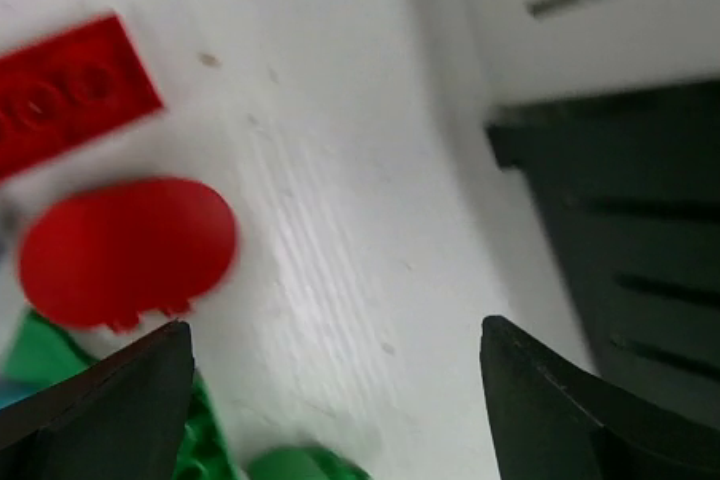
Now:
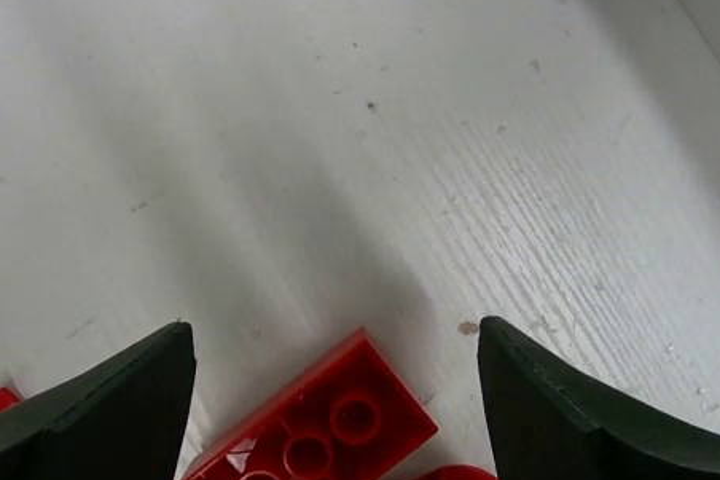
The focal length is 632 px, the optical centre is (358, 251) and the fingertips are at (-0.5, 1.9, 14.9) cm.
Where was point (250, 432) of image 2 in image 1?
out of view
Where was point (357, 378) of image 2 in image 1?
[101, 50]
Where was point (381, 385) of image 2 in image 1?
[122, 60]
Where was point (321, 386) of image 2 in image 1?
[63, 48]
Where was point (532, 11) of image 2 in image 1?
out of view
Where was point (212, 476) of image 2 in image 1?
out of view
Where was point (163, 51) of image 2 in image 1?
out of view
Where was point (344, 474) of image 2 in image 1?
[70, 125]
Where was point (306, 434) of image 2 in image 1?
[39, 85]
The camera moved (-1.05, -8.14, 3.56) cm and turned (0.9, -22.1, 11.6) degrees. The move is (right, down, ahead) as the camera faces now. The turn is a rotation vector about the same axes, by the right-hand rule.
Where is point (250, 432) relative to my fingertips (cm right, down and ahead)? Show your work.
Match in image 1: out of view, so can't triangulate
Depth by eye: about 16.6 cm
Right of the camera = (x - centre x) * depth / focal length = (250 - 358) * 16.6 / 632 = -2.8 cm
Down from the camera = (y - centre y) * depth / focal length = (432 - 251) * 16.6 / 632 = 4.8 cm
Offset = (right, down, depth) - fingertips = (-2.8, 4.8, 16.6) - (-0.5, 1.9, 14.9) = (-2.3, 2.9, 1.7) cm
Between the fingers? no
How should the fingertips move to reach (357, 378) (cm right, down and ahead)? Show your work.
Match in image 1: (101, 50)
Lens distortion: small
Without the rotation = (101, 50) rotated by (-0.9, 22.1, -11.6) degrees = (326, 104)
Shift in y = 104 - 378 = -274 px
Pixels from centre = 104 - 251 = -147 px
Depth = (focal length * move down - pixels from centre * move ahead) / shift = (632 * (-8.14) - (-147) * 3.56) / (-274) = (-5144.48 - (-523.32)) / (-274) = -4621.16 / (-274) = 16.9 cm
Right of the camera = (x - centre x) * depth / focal length = (357 - 358) * 16.9 / 632 = 0.0 cm
Down from the camera = (y - centre y) * depth / focal length = (378 - 251) * 16.9 / 632 = 3.4 cm
Offset = (right, down, depth) - fingertips = (0.0, 3.4, 16.9) - (-0.5, 1.9, 14.9) = (0.5, 1.5, 2.0) cm
Between the fingers? no
